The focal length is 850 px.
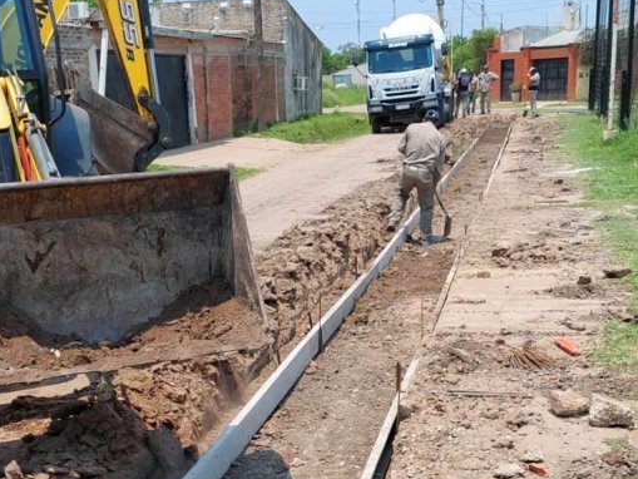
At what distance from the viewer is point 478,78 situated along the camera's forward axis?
39112 mm

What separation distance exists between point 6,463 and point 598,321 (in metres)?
4.79

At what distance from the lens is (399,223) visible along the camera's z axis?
11984mm

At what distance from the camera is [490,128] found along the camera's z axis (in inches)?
1196

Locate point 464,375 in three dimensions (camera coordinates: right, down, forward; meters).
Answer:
(1.05, 0.98, 6.16)

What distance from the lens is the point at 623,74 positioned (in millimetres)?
23133

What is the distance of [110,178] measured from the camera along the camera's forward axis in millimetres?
4427

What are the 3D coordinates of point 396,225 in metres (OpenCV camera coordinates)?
(1.09, -0.20, 11.93)

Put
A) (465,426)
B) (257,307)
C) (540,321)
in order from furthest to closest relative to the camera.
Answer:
(540,321), (465,426), (257,307)

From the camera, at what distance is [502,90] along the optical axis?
188 ft

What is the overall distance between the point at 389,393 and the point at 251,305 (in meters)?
2.28

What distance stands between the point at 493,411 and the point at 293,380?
1668mm

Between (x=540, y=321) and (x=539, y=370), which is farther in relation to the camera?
(x=540, y=321)

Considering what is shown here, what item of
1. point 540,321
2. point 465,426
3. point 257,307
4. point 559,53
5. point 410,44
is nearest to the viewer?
point 257,307

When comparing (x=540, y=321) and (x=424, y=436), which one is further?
(x=540, y=321)

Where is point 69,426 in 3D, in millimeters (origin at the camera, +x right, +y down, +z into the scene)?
(-1410, 1059, 4811)

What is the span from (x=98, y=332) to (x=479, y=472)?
7.30 feet

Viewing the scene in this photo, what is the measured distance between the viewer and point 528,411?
17.8ft

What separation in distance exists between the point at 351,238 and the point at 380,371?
3532 millimetres

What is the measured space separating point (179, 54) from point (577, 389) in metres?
21.5

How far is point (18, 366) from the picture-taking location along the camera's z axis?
4.15 m

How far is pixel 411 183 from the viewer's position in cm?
1116

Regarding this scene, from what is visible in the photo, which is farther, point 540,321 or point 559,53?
point 559,53
